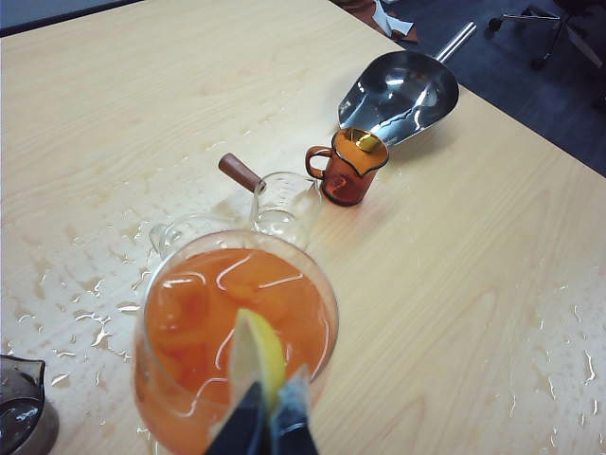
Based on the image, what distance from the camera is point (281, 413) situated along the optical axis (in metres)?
0.084

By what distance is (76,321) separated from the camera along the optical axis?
1.049 ft

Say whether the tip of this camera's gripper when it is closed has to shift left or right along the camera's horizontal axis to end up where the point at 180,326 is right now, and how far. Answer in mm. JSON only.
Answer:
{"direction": "left", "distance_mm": 35}

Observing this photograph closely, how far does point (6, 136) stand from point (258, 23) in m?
0.375

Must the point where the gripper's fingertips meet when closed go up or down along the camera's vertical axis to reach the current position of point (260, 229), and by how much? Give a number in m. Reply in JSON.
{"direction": "up", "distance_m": 0.037}

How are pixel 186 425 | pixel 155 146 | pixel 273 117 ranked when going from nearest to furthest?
pixel 186 425 → pixel 155 146 → pixel 273 117

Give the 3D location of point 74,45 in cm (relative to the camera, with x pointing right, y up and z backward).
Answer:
(-27.6, 21.3, -50.3)

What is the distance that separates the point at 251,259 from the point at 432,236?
12.96 inches

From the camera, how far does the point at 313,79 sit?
1.904 feet

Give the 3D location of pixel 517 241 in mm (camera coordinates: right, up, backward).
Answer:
(231, -14, -484)

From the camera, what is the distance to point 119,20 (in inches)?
21.82

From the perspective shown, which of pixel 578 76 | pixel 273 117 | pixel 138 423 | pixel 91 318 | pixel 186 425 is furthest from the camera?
pixel 578 76

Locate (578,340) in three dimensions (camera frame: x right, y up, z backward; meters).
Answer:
(0.260, -0.109, -0.421)

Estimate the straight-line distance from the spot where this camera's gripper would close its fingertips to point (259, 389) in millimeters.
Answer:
5

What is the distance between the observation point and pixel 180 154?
44.3 centimetres

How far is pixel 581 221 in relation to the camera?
53.3cm

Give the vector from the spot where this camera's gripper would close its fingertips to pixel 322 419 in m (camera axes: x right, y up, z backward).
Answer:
(0.018, -0.104, -0.226)

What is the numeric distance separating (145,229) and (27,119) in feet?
0.570

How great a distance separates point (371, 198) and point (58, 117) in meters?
0.332

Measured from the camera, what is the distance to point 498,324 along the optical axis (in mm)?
410

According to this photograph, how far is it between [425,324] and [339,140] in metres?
0.193

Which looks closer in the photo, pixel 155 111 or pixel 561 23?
pixel 155 111

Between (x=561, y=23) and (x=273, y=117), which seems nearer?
(x=273, y=117)

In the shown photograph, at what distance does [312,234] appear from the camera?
0.422m

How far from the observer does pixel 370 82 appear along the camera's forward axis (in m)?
0.560

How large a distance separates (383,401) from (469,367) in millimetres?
90
